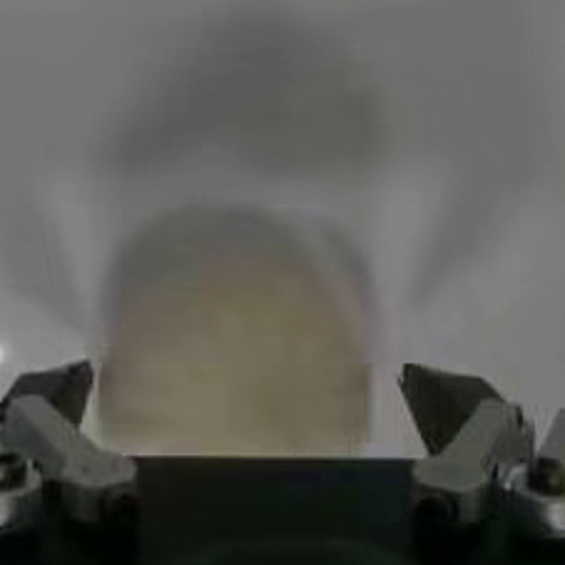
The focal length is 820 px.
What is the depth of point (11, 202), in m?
0.240
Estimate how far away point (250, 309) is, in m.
0.244
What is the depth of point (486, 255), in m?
0.255
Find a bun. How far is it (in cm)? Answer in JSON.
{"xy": [232, 329], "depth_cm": 24.3}
